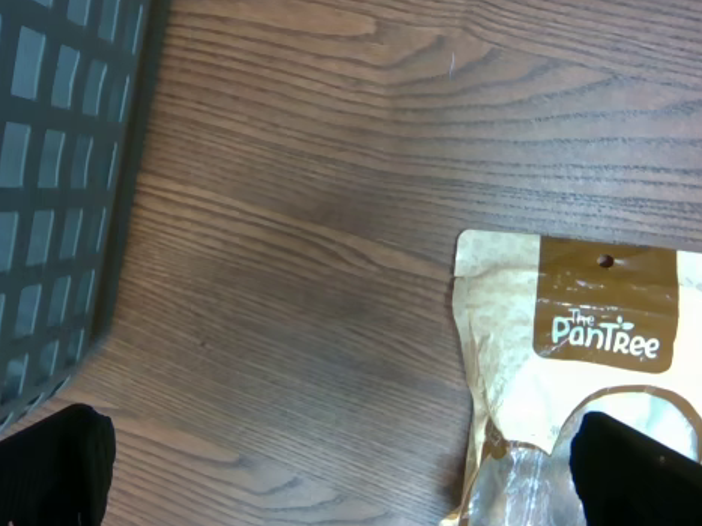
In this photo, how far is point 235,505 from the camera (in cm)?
32.8

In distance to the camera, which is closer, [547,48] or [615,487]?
[615,487]

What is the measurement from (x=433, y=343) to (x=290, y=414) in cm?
10.3

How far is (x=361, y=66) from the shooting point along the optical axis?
0.920ft

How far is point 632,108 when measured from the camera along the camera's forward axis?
0.26 m

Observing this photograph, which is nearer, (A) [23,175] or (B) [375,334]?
(A) [23,175]

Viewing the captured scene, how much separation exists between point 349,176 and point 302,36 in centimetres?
8.6

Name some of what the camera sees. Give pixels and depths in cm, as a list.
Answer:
- pouch (606, 335): 25.2 cm
- wood table (307, 215): 29.6 cm

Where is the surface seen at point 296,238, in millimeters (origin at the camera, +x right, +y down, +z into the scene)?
(-33, -15, 298)

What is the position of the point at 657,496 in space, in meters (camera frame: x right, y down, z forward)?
(0.045, 0.035, 0.073)

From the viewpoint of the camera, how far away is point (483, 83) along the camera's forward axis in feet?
0.89

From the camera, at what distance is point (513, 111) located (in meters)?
0.27

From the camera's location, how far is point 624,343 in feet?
0.82

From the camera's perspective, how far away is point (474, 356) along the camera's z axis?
0.884ft

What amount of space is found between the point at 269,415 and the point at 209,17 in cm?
25.1

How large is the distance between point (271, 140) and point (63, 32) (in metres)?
0.12

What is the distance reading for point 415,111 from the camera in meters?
0.28

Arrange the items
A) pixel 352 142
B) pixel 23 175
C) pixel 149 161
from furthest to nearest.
pixel 149 161, pixel 352 142, pixel 23 175
